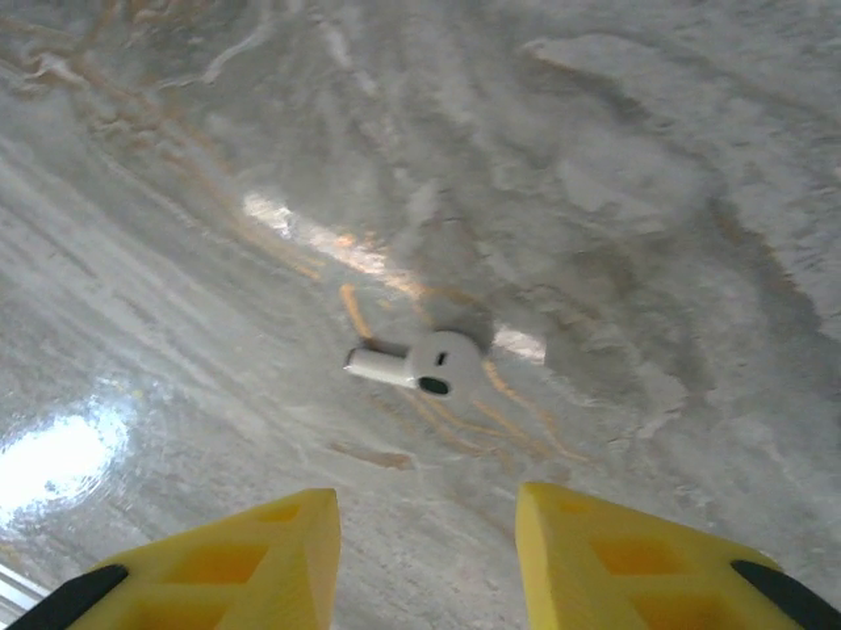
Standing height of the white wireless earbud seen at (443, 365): 1.6 cm.
